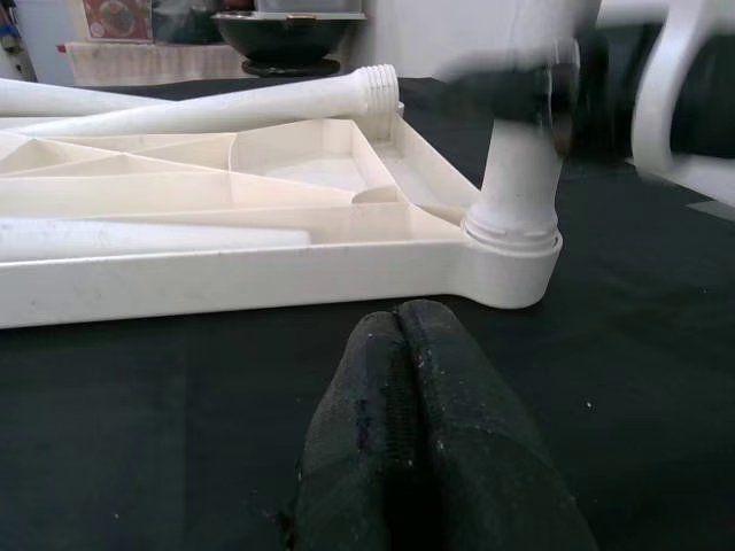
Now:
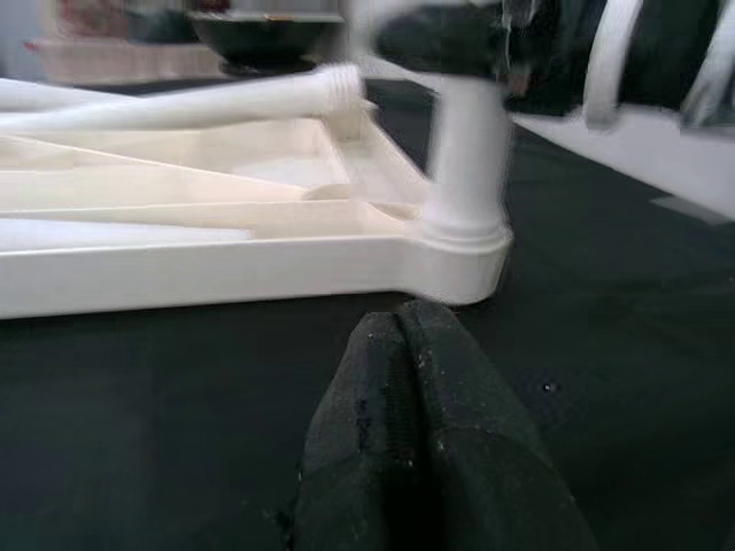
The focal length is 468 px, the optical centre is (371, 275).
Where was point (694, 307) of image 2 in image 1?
out of view
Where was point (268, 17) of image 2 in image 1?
[290, 16]
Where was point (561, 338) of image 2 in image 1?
[617, 345]
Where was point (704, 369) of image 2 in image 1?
out of view
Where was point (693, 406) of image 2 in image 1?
out of view
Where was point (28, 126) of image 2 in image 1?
[69, 130]
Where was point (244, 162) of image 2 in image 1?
[279, 164]
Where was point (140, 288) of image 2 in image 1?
[192, 294]
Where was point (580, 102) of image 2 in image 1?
moved
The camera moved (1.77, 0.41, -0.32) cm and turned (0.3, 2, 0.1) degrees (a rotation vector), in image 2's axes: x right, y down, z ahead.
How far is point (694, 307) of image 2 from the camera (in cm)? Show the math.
Match in image 1: out of view, so can't triangulate
Depth by eye ~ 27.9 cm
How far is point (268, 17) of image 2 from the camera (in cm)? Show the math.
Match in image 1: (290, 16)
Lens distortion: small
Without the rotation = (290, 16) rotated by (-0.3, -2, -0.1) degrees = (273, 18)
Shift in x = 273 - 268 = 5 px, too small to triangulate
Depth by eye ~ 109.6 cm
